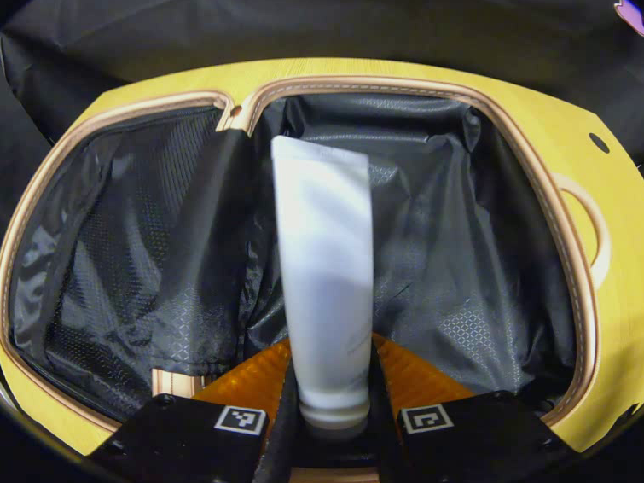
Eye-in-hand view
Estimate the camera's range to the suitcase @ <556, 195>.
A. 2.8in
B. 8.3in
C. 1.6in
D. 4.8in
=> D
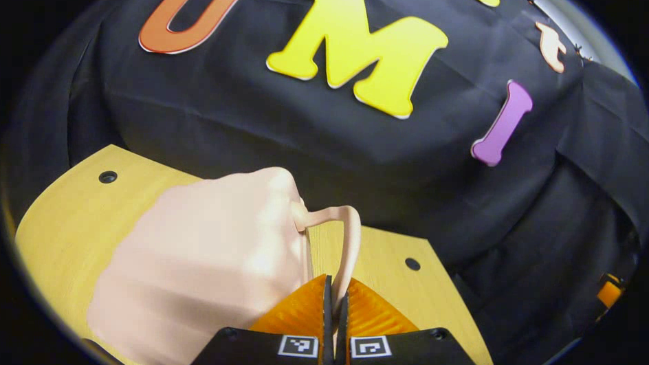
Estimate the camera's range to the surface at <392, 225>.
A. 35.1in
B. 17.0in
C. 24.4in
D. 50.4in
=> C
